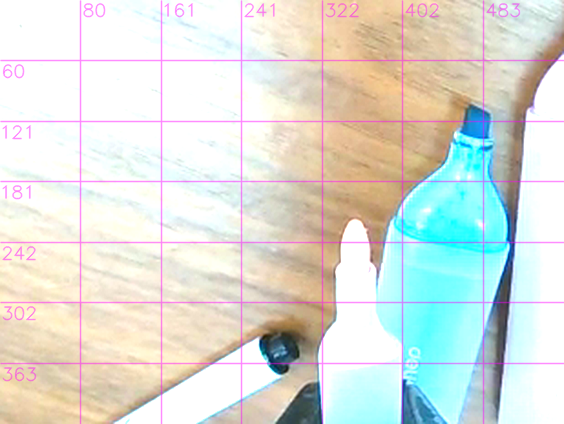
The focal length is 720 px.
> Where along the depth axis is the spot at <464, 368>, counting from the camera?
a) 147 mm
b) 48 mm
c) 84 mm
a
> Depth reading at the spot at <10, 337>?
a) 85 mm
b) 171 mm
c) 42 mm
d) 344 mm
b
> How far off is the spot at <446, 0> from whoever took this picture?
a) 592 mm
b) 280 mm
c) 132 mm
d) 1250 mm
c
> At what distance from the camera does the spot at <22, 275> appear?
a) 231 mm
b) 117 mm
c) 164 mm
c
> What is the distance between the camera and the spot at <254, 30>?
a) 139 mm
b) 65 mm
a
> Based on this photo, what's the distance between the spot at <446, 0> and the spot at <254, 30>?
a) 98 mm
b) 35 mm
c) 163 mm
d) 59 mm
b
